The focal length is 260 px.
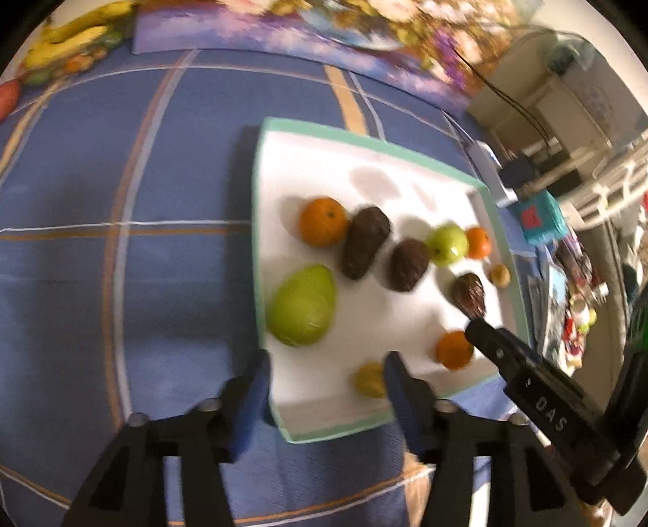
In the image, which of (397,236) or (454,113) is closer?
(397,236)

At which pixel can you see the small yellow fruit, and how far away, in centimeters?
(370, 378), 15.8 centimeters

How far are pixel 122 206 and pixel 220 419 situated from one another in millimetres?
168

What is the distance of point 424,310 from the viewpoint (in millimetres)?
210

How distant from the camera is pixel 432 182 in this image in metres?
0.282

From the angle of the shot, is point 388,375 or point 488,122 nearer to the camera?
point 388,375

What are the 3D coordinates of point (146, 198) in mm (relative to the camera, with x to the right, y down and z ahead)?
(-130, -51, 154)

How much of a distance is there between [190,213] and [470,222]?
12.12 inches

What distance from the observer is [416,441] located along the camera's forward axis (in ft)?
0.203

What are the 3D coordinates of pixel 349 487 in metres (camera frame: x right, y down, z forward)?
(0.019, 0.160, 0.134)

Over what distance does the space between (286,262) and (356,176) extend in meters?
0.114

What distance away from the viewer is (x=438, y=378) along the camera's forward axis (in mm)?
194

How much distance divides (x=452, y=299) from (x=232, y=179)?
0.737ft

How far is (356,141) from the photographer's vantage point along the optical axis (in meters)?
0.223

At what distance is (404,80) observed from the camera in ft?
1.142

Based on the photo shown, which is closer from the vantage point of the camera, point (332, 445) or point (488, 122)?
point (332, 445)

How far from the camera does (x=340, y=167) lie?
0.230 meters

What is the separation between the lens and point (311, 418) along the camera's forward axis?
0.480ft
